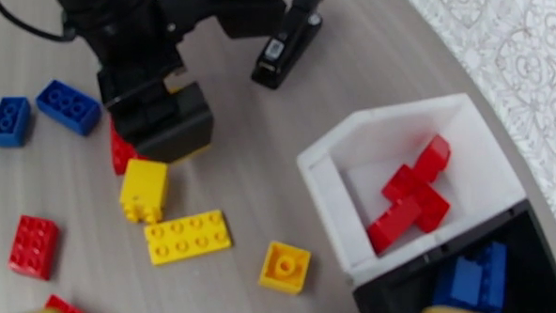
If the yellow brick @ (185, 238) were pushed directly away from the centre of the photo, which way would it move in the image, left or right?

Left

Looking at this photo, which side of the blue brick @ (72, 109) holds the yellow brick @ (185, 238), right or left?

Right

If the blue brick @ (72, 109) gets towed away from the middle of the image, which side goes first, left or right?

Left

